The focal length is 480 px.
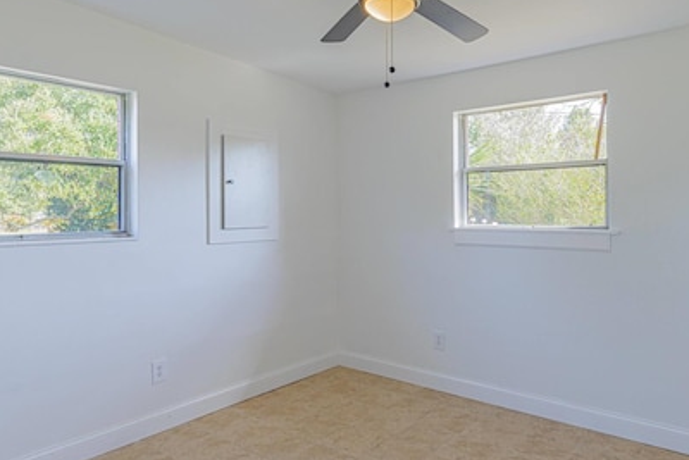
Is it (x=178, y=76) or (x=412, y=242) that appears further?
(x=412, y=242)

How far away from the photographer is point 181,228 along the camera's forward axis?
3106mm

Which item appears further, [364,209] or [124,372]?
[364,209]

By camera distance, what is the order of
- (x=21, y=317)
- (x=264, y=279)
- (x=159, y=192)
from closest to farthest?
(x=21, y=317) < (x=159, y=192) < (x=264, y=279)

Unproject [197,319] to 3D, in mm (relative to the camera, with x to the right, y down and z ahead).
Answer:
(-920, 560, 3194)

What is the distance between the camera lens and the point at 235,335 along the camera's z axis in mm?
3421

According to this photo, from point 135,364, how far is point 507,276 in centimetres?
232

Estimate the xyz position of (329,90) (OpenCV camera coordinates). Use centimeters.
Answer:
(-11, -117, 400)

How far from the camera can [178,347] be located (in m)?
3.09

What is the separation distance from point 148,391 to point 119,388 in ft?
0.59

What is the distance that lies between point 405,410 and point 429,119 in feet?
6.67

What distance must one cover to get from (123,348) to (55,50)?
161cm

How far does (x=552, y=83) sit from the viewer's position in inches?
115

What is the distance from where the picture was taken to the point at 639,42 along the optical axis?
2.57 metres

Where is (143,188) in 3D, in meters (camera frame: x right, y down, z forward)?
(-1.15, -0.25, 2.90)

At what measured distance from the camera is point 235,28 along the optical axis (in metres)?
2.75

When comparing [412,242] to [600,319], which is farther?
[412,242]

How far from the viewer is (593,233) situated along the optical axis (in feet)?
9.11

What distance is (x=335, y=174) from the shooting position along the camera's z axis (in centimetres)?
415

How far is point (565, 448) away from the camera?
262 centimetres

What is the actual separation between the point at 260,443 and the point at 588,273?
214cm

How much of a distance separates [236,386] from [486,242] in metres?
1.96

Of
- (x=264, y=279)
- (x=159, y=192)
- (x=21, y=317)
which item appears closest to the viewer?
(x=21, y=317)
